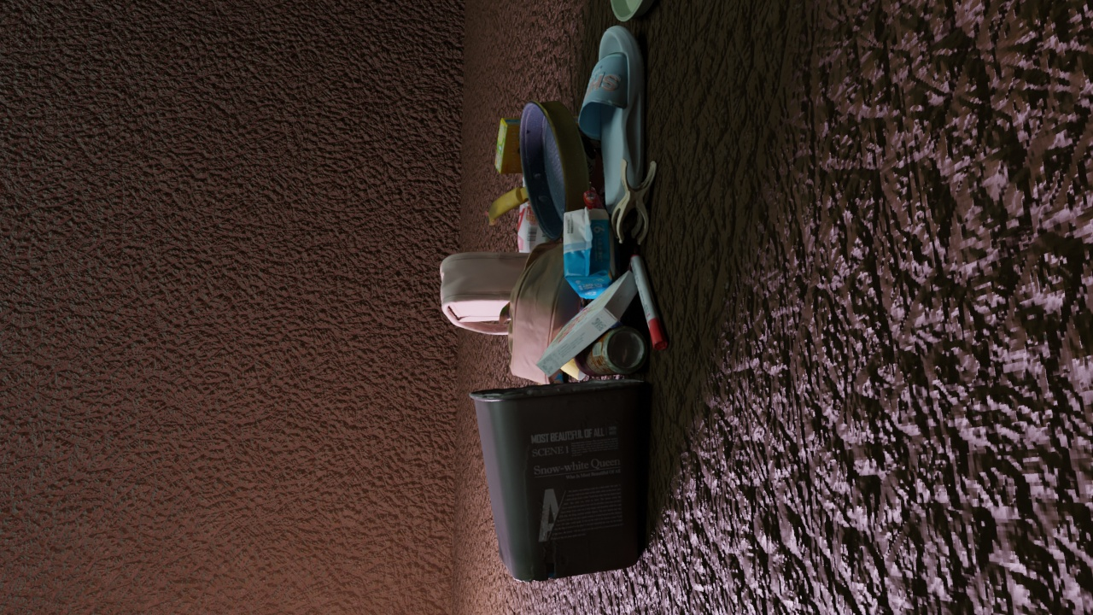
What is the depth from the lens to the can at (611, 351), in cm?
98.7
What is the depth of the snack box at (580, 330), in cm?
98.2
